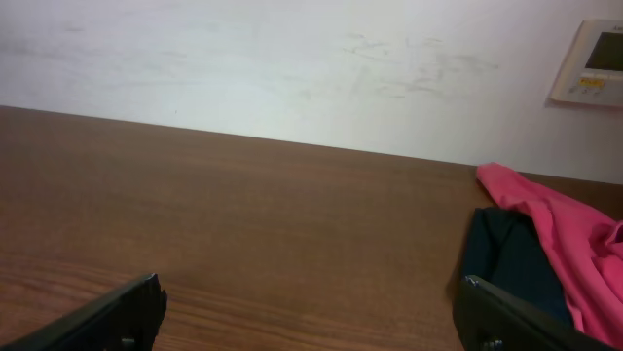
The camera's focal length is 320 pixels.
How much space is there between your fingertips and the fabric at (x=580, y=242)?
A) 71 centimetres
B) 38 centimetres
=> B
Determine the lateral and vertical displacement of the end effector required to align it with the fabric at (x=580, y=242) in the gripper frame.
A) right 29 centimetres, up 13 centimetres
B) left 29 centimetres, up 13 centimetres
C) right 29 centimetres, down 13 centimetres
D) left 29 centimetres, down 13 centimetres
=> C
